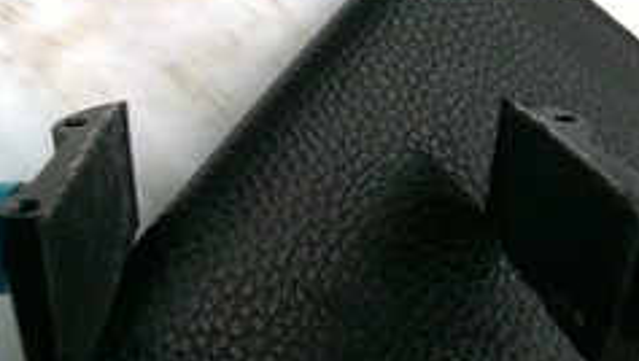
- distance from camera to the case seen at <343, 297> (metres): 0.086
